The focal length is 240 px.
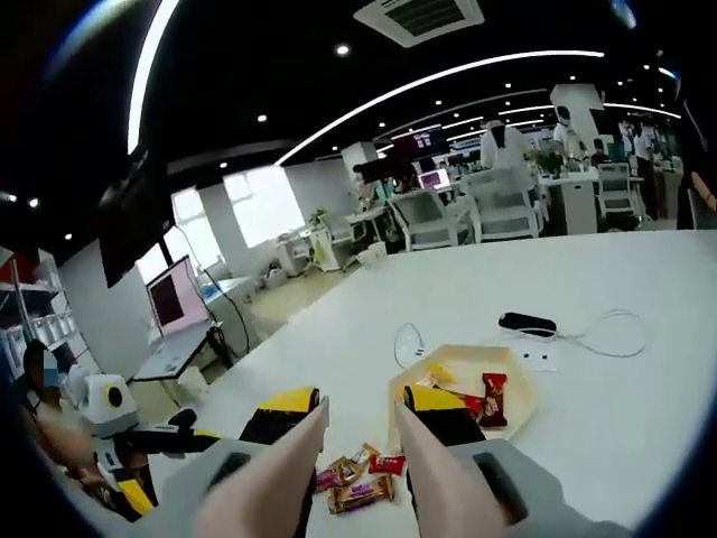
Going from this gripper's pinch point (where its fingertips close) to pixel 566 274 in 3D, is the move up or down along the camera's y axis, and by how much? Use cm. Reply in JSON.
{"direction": "up", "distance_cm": 6.3}

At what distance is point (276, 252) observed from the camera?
488.0 centimetres

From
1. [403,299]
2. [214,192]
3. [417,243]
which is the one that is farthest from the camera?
[214,192]

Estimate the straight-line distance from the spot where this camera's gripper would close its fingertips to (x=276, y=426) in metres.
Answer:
0.08

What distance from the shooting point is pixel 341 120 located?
3.56m

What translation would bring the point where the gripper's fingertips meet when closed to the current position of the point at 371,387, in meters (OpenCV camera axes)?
(0.004, 0.135, 0.251)

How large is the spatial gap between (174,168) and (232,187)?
175.5cm

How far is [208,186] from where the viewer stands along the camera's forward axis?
394.3 centimetres

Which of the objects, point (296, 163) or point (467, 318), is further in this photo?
point (296, 163)

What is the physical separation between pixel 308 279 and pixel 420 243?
2.69 m

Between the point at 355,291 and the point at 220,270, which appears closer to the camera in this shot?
the point at 355,291

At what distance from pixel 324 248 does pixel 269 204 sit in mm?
2206

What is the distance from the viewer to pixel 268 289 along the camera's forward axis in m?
4.54

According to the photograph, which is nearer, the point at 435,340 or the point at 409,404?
the point at 409,404

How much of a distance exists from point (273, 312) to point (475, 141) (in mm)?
6253

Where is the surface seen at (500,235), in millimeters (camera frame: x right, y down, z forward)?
(1009, -303, 1511)

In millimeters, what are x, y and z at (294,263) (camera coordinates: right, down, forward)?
(-1377, -267, 4627)

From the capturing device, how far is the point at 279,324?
2.77 meters

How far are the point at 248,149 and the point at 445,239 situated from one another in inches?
151.95

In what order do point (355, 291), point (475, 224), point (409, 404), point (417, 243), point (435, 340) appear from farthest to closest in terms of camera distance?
point (417, 243)
point (475, 224)
point (355, 291)
point (435, 340)
point (409, 404)

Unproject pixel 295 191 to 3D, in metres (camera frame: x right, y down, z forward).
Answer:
(-1.680, -2.150, 5.473)

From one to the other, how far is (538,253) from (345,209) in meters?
6.12

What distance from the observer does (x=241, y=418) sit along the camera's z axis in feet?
1.23

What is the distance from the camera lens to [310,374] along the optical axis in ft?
1.52

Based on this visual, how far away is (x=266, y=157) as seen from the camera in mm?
4655

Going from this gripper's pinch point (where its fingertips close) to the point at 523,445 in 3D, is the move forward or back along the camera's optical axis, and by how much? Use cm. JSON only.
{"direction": "forward", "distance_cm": 4.8}

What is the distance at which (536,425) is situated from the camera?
0.622 feet
